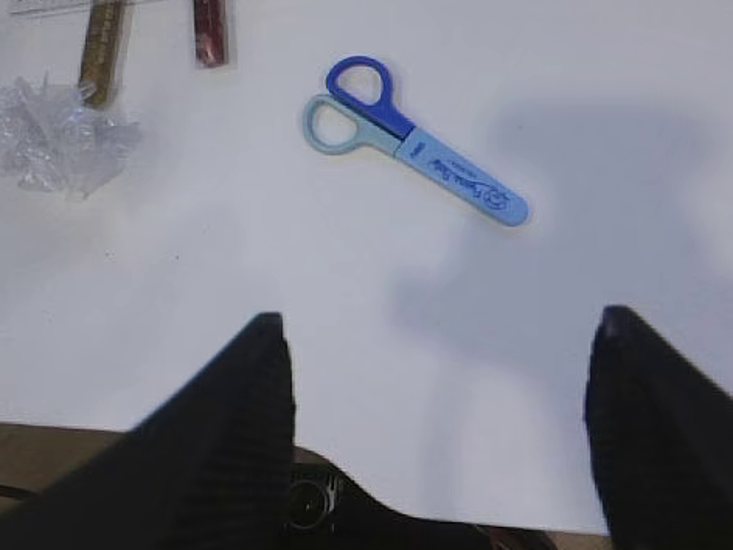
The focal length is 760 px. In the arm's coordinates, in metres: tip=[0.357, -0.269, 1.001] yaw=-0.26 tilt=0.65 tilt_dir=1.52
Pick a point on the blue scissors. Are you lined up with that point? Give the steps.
Blue scissors: pixel (385, 129)
Spot straight below the gripper: (508, 331)
Gap right in the image: about -0.057 m
Gap up in the image: about 0.097 m
Image right, in the arm's axes = (cos(yaw), sin(yaw)) = (cos(-0.26), sin(-0.26)) = (0.966, -0.257)
Image up, in the arm's axes = (-sin(yaw), cos(yaw)) = (0.257, 0.966)
Move = gap right * image right + gap up * image up = -0.057 * (0.966, -0.257) + 0.097 * (0.257, 0.966) = (-0.030, 0.108) m
Goal = tip + move = (0.357, -0.269) + (-0.030, 0.108) = (0.327, -0.161) m
Distance to move = sqrt((-0.030)^2 + 0.108^2) = 0.112 m
Lined up (within 0.02 m)? 0.112 >= 0.02, so no
